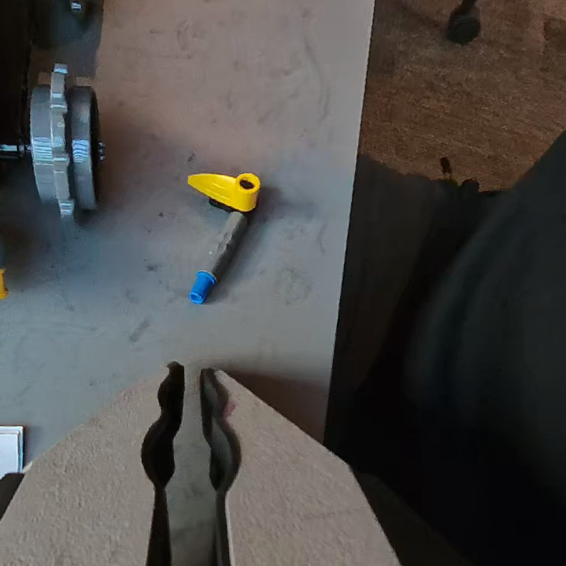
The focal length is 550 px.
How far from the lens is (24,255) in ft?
0.53

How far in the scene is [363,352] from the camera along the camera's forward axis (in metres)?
0.20

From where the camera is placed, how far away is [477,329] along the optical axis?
0.20 m

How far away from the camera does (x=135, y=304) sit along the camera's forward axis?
0.538 ft

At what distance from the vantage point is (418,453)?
18.3 centimetres

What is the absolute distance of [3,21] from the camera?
17.0 cm

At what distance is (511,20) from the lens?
150.2cm

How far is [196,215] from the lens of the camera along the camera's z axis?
18.6cm

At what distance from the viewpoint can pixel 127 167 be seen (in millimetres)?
188
